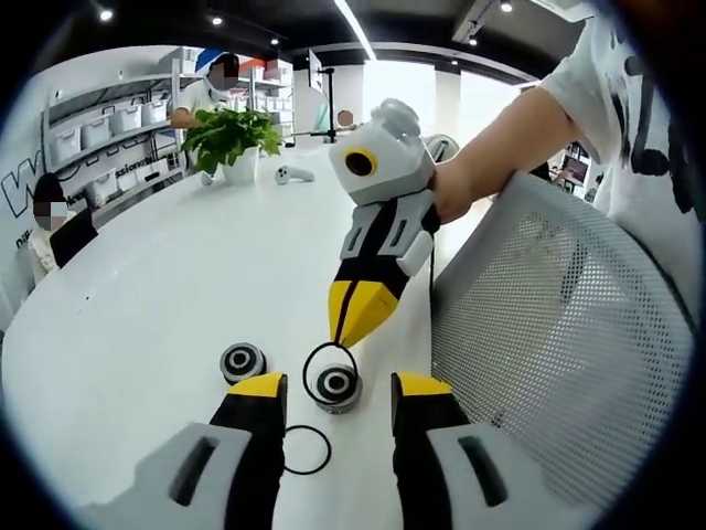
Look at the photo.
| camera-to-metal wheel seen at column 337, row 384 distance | 17 cm |
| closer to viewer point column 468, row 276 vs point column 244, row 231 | point column 468, row 276 |
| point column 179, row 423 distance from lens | 13 cm |
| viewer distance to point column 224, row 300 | 27 cm |
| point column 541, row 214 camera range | 17 cm |
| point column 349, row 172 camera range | 18 cm |
